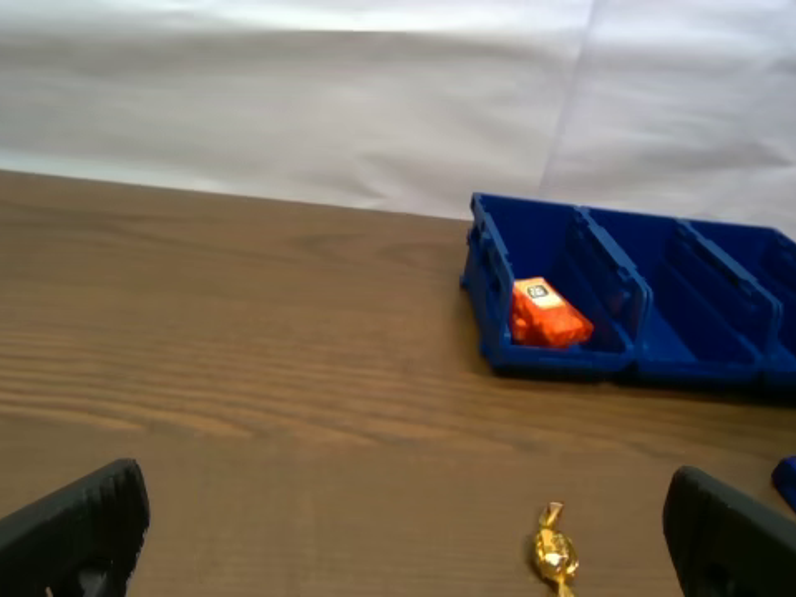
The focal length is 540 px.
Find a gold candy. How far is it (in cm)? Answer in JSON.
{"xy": [554, 548], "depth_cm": 26.8}
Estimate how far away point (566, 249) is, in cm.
48.1
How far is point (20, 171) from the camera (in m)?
0.58
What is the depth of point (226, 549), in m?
0.26
